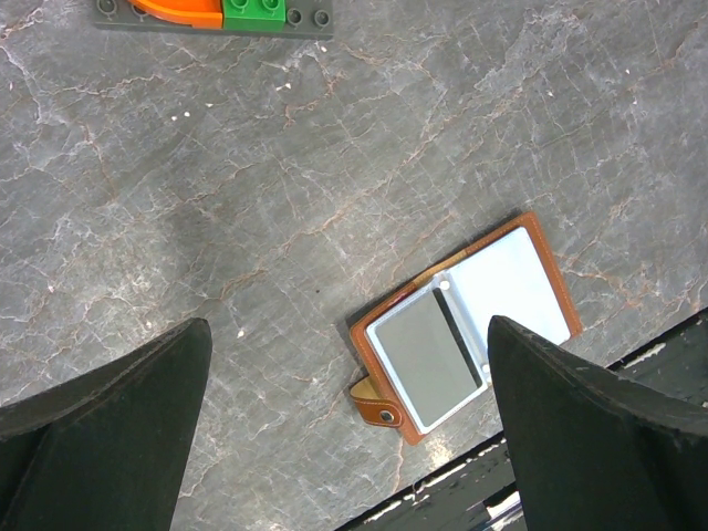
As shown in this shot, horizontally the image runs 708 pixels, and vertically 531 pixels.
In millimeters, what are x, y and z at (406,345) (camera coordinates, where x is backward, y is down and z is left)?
(-317, 53, -35)

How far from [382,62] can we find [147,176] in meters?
0.16

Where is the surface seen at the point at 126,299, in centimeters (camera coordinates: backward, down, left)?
(-27.3, 1.9, 13.0)

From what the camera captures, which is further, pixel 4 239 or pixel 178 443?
pixel 4 239

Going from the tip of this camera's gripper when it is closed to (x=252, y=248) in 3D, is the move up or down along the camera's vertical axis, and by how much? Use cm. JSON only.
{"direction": "up", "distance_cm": 2.9}

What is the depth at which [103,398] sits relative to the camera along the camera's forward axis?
8.5 centimetres

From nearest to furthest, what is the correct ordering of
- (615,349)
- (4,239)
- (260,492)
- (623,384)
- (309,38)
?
(623,384)
(4,239)
(309,38)
(260,492)
(615,349)

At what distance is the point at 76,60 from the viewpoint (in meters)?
0.25

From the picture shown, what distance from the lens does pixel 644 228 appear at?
38.3cm

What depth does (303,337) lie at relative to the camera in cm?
30.8

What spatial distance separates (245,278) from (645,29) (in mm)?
346

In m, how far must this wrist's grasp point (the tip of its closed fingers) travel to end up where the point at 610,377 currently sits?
0.08

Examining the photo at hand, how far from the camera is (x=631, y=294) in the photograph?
38.8 cm

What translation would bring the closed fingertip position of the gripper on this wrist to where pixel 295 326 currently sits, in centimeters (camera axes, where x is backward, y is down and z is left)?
(-15.7, 2.0, 3.5)

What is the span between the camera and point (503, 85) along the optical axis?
327mm

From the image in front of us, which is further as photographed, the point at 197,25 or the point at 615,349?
the point at 615,349

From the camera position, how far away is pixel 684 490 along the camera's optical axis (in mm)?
61

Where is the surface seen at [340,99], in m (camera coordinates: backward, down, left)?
(-0.294, -0.102, 0.008)

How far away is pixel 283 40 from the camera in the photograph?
0.915ft

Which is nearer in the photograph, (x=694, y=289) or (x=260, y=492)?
(x=260, y=492)

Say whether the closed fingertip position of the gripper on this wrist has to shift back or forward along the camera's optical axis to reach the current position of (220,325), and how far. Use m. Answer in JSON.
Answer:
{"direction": "forward", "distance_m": 0.142}

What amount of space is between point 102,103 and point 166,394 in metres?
0.21

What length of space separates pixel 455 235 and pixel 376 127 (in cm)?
9.1

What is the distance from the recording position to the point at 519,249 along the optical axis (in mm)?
331

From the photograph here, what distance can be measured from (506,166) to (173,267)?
0.23 m

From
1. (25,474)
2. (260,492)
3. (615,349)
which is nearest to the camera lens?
(25,474)

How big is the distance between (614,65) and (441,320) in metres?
0.23
